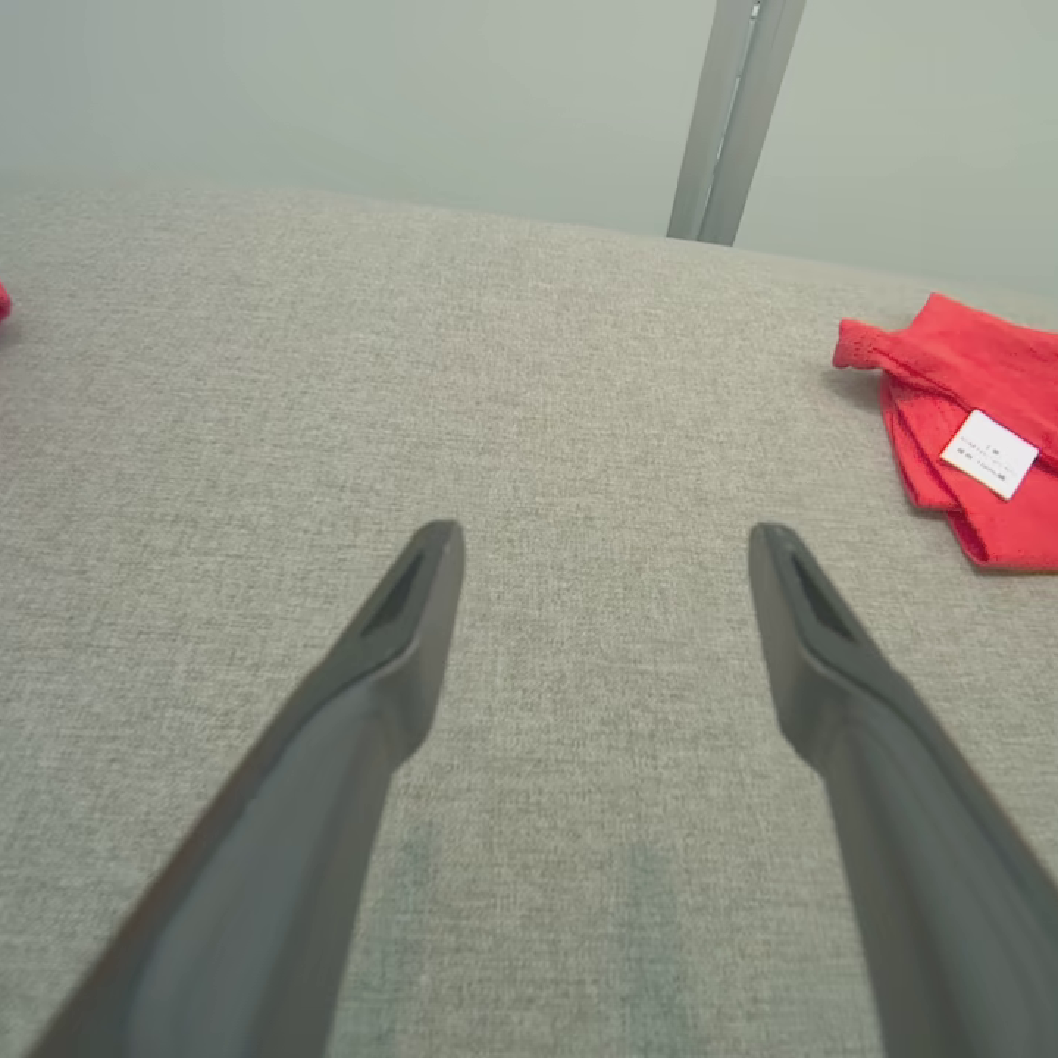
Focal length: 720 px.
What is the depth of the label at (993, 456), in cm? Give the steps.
Actual size ≈ 2.7 cm
Endpoints: (956, 432), (1024, 476)
Size in the image = √((1024 - 956)² + (476 - 432)²) = 81 px
Distance from the camera = focal length · actual size / size in the image = 720 · 2.7 / 81 = 24.0 cm
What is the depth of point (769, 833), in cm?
15.9
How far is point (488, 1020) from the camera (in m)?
0.131
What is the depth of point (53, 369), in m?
0.233
